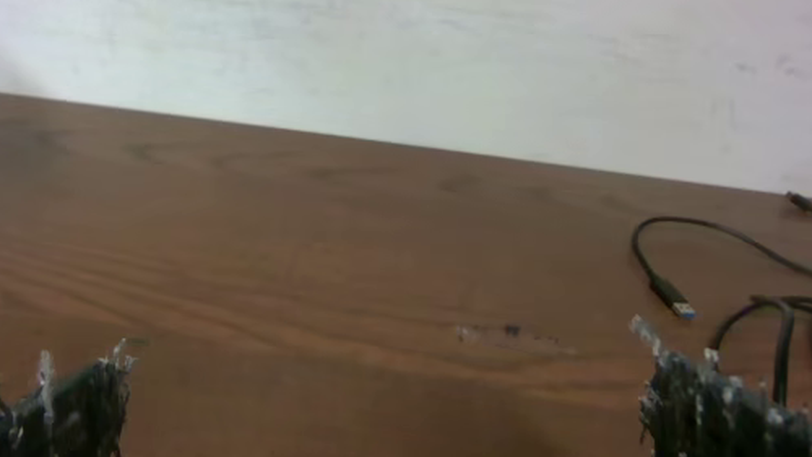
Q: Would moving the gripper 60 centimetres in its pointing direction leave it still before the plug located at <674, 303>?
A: no
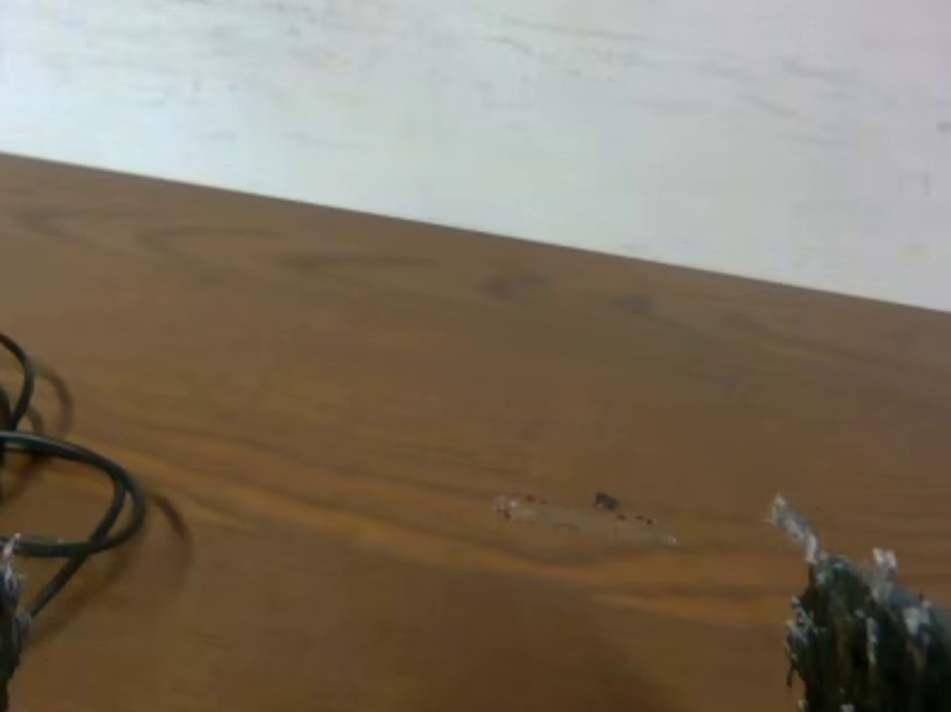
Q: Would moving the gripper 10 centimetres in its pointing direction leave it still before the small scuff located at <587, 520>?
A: yes
